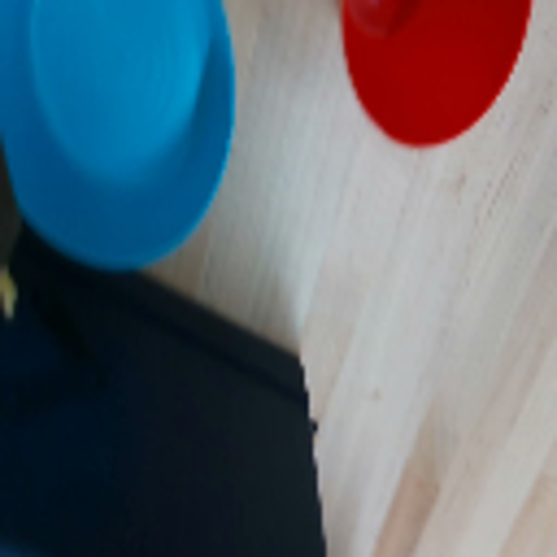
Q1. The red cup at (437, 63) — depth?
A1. ~26 centimetres.

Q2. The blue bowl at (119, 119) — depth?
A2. ~28 centimetres.

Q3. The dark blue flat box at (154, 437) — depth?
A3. ~23 centimetres.

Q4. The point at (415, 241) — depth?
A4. ~32 centimetres.

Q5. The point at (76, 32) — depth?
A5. ~27 centimetres.

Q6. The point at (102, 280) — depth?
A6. ~28 centimetres.

